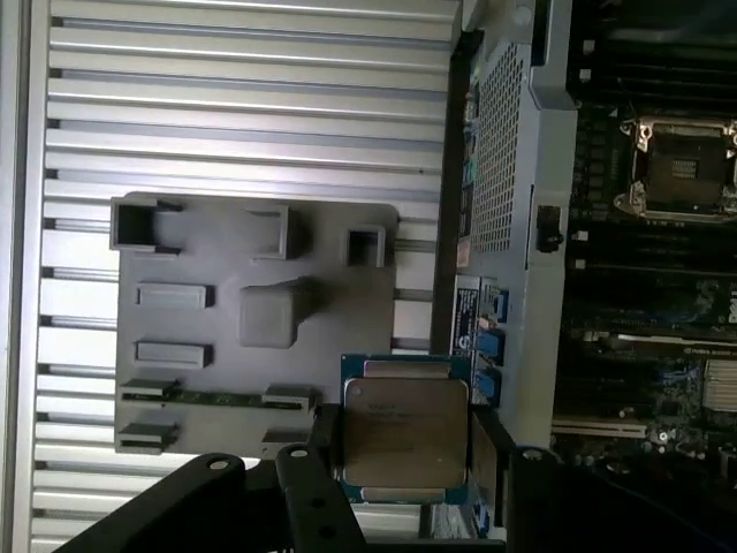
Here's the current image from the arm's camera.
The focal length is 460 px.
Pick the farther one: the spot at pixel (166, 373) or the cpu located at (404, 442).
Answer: The spot at pixel (166, 373).
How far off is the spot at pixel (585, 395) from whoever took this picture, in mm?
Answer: 345 mm.
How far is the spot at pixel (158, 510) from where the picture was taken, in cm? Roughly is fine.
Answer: 8 cm.
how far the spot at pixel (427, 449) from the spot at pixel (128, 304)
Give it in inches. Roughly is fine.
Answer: 12 in.
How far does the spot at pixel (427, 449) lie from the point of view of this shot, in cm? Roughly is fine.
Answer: 16 cm.
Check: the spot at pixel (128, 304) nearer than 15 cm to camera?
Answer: No.
